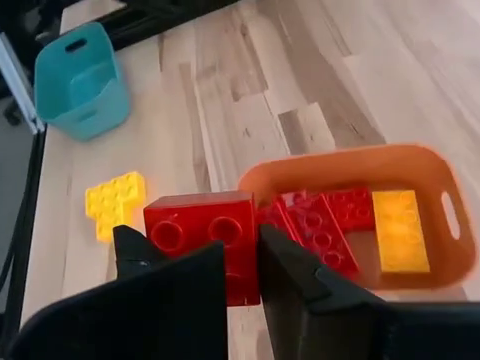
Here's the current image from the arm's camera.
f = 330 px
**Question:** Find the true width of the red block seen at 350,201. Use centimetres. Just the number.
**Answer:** 3.0

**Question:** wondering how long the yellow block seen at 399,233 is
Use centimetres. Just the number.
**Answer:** 6.3

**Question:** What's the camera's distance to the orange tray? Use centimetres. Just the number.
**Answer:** 26.5

